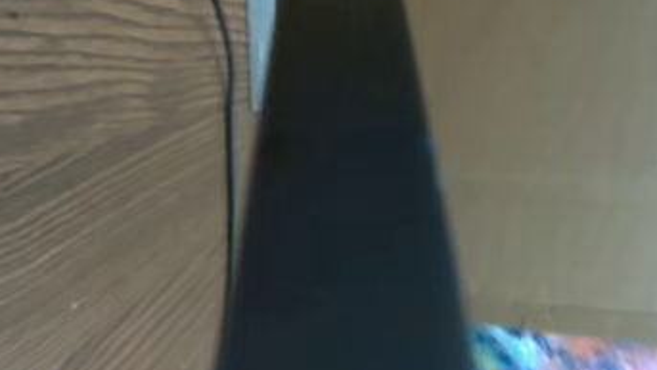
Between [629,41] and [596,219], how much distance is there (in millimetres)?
235

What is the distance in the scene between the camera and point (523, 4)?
780 millimetres

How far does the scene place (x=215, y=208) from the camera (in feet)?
1.364

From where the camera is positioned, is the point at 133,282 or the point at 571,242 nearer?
the point at 133,282

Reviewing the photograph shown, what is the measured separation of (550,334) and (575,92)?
1.142 feet

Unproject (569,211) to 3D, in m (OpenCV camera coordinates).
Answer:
(0.327, 0.036, 0.835)

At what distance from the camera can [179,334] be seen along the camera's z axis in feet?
1.239

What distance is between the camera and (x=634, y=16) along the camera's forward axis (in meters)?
0.753

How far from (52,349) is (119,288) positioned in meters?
0.052

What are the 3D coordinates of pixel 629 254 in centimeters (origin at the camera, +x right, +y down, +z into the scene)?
(40.7, 9.3, 83.1)

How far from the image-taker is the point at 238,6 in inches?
16.77

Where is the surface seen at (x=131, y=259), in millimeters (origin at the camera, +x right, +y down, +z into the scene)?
(-102, 39, 323)

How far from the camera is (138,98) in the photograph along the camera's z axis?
0.318 meters

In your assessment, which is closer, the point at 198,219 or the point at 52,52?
the point at 52,52

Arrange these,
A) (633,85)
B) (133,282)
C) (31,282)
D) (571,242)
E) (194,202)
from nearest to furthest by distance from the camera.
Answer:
1. (31,282)
2. (133,282)
3. (194,202)
4. (633,85)
5. (571,242)

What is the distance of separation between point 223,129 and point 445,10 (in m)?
0.486

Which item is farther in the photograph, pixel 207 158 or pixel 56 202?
pixel 207 158

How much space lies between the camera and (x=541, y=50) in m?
0.790

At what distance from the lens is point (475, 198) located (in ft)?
2.833

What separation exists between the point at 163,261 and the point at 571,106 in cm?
62.1

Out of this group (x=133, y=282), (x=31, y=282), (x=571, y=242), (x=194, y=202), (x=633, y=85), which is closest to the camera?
(x=31, y=282)

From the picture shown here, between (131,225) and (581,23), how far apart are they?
2.136 feet

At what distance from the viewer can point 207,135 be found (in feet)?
1.297
